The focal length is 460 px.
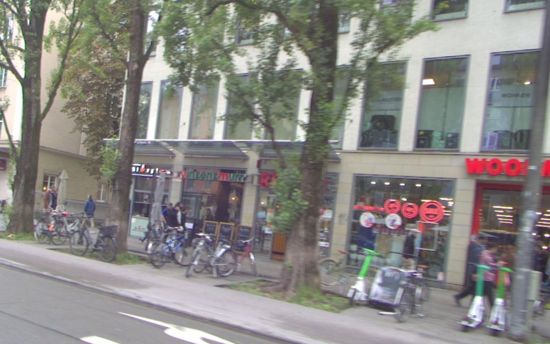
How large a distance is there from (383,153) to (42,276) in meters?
11.9

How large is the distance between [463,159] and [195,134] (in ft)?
38.3

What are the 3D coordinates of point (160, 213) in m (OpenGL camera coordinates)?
(-3.85, -1.32, -15.13)

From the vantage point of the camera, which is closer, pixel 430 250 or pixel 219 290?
pixel 219 290

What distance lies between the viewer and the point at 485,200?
17700 millimetres

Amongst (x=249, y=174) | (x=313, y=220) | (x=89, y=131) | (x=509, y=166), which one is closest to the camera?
(x=313, y=220)

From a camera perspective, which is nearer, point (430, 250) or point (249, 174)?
point (430, 250)

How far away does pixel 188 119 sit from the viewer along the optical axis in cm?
2071

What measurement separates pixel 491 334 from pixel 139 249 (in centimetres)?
1073

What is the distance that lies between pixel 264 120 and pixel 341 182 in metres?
7.28

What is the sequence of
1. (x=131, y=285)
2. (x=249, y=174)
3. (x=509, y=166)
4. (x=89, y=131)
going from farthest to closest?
(x=89, y=131) > (x=249, y=174) > (x=509, y=166) > (x=131, y=285)

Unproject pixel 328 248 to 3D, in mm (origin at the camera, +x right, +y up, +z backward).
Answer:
(2365, -3346, -21082)

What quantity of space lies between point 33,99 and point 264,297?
1098cm

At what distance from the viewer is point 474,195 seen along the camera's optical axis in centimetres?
1534

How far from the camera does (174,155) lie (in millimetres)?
20611

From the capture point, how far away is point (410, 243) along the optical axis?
14311mm

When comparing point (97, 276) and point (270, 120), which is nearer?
point (97, 276)

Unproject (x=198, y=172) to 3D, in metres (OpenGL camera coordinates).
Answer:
(-3.34, -0.01, -19.78)

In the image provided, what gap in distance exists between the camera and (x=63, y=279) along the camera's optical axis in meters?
8.52

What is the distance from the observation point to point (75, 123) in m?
29.6

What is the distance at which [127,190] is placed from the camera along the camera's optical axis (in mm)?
12971

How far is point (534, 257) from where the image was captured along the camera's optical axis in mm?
8562

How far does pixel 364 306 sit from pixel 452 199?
9333 millimetres
